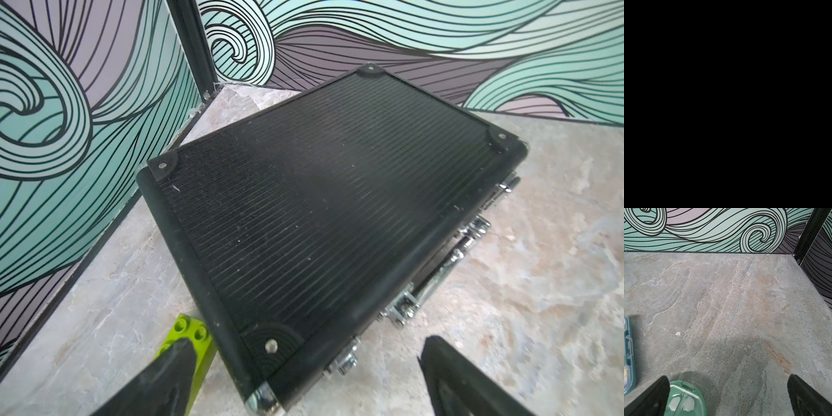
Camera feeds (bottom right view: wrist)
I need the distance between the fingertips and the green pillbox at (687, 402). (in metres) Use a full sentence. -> The separation between the fingertips and the green pillbox at (687, 402) measures 0.083 meters.
